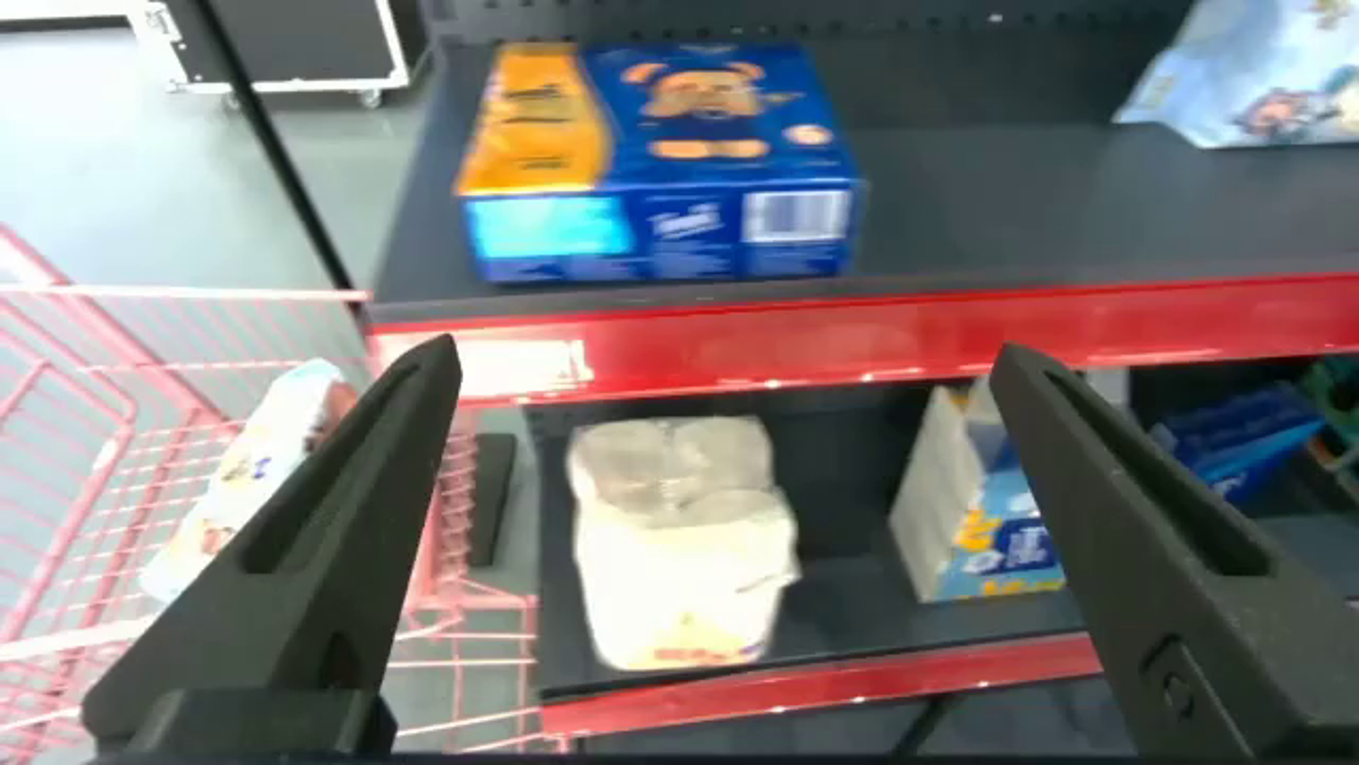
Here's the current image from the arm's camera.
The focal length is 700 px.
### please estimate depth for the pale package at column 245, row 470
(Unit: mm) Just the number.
529

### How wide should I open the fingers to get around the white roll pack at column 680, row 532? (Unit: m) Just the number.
0.159

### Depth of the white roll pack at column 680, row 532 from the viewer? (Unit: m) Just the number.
0.497

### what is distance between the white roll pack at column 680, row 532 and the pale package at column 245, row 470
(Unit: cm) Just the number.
33.3

